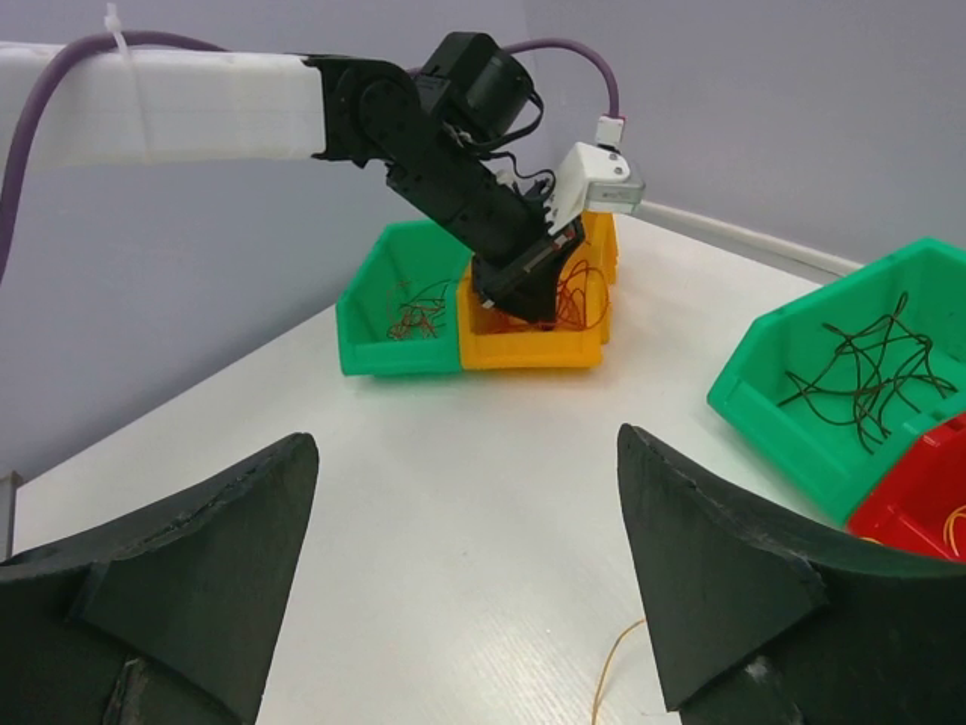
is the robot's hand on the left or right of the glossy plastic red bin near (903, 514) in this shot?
left
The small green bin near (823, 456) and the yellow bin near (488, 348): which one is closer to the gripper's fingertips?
small green bin
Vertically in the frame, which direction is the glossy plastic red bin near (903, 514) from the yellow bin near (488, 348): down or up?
down
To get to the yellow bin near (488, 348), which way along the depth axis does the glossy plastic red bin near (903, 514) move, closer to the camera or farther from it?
farther
